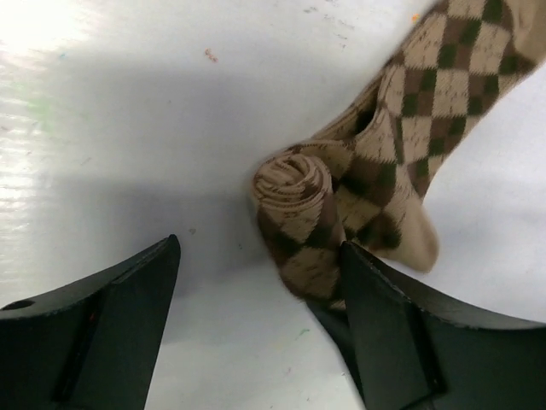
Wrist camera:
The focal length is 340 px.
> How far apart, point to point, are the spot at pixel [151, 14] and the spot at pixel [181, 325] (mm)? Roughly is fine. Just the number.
140
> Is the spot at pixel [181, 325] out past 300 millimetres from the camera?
No
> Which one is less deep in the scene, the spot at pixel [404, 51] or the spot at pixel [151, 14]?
spot at pixel [151, 14]
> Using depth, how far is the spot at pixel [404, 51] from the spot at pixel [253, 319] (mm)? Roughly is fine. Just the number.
162
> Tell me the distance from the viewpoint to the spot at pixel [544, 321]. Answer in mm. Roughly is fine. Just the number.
367
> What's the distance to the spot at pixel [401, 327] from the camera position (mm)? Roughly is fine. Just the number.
82
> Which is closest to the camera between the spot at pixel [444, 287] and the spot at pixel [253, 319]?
spot at pixel [253, 319]
